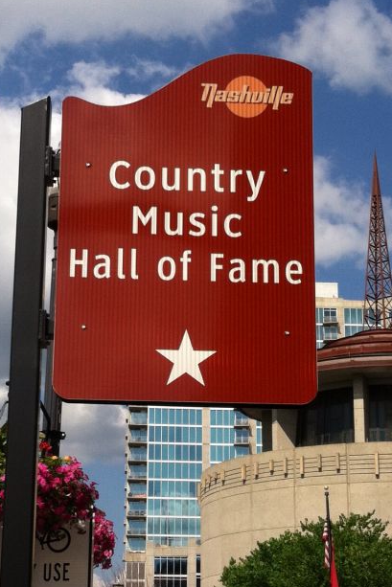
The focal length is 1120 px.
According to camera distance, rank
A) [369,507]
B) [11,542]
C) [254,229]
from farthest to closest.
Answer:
[369,507] → [254,229] → [11,542]

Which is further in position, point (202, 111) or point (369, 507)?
point (369, 507)

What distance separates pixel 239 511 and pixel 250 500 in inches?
58.2

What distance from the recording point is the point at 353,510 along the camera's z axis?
6487cm

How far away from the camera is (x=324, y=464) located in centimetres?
6660

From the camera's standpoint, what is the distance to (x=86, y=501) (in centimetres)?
811

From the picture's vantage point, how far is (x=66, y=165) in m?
6.87

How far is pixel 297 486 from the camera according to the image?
67.4m

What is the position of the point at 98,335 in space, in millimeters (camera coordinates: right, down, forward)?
(-587, 253, 6734)

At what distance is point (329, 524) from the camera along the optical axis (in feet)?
146

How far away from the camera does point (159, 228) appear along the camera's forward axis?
6.88m

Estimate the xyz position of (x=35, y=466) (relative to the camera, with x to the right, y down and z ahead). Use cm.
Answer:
(-85, 93, 601)

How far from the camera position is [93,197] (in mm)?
6880

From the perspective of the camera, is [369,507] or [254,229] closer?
[254,229]

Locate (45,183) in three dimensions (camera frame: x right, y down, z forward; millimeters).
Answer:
(-897, -657, 6658)

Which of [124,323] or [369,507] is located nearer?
[124,323]

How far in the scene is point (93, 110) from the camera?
7.00 m

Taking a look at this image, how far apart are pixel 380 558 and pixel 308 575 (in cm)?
353

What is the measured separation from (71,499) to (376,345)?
63.5m

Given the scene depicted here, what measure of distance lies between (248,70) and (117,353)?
2.01 metres

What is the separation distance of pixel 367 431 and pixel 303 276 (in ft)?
212

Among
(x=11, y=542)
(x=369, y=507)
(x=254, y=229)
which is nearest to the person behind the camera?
(x=11, y=542)

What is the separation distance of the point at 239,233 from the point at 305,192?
1.79 ft
